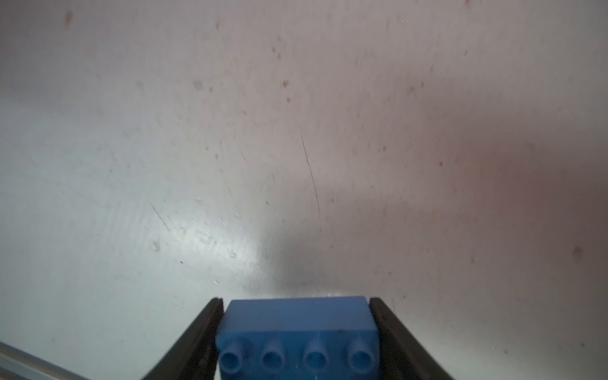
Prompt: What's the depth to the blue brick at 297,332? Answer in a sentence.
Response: The camera is separated from the blue brick at 297,332 by 8 cm.

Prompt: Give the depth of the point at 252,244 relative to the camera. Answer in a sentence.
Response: The camera sees the point at 252,244 at a depth of 14 cm.

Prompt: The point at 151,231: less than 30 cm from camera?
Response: Yes.

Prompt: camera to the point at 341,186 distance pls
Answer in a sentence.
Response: By my estimate, the point at 341,186 is 13 cm from the camera.

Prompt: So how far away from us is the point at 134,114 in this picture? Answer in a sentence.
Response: The picture puts the point at 134,114 at a depth of 14 cm.

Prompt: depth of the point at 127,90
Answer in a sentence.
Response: The distance from the camera to the point at 127,90 is 14 cm.

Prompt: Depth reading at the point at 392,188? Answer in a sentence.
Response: From the viewpoint of this photo, the point at 392,188 is 13 cm away.

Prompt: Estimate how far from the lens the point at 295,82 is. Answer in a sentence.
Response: From the lens, the point at 295,82 is about 13 cm away.

